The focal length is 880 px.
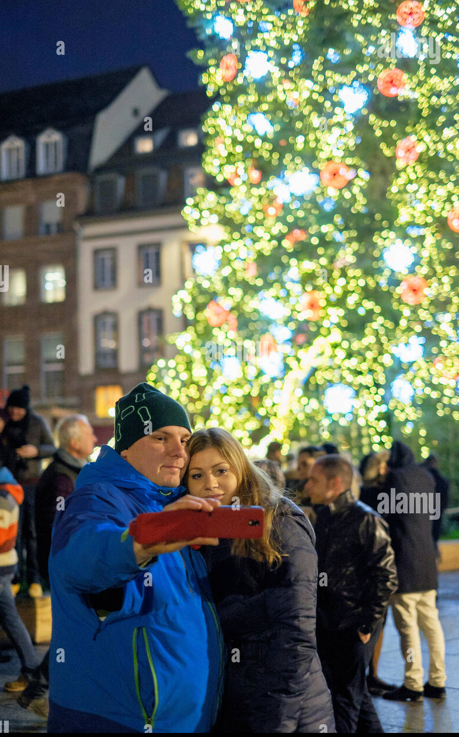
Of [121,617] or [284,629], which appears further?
[284,629]

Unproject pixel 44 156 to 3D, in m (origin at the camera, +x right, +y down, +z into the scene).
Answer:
(-7.93, -9.08, 37.78)

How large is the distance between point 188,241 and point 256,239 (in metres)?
20.2

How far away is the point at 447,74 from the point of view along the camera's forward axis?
923 cm

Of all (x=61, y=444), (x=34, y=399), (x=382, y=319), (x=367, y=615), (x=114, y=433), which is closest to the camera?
(x=114, y=433)

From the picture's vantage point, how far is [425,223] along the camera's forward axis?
12.3m

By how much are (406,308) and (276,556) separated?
35.1ft

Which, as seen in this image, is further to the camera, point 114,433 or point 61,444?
point 61,444

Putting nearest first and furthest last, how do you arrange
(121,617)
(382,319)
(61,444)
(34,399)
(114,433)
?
(121,617), (114,433), (61,444), (382,319), (34,399)

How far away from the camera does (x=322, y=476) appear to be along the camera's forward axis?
199 inches

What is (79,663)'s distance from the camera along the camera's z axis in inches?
88.1

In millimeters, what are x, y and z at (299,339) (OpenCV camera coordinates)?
(1167, -483, 14686)

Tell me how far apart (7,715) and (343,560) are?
8.32 feet

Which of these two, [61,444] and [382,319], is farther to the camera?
[382,319]

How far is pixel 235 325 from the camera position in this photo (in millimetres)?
15213

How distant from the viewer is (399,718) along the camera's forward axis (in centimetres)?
596

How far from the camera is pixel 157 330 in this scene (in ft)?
115

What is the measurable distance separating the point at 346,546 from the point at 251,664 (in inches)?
92.6

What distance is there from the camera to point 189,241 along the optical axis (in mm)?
34141

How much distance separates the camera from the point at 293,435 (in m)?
17.8

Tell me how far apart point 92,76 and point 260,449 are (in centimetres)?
3099

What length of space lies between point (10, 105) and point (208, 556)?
41.0m

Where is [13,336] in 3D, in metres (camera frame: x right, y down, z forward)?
(-9.15, -1.37, 37.25)
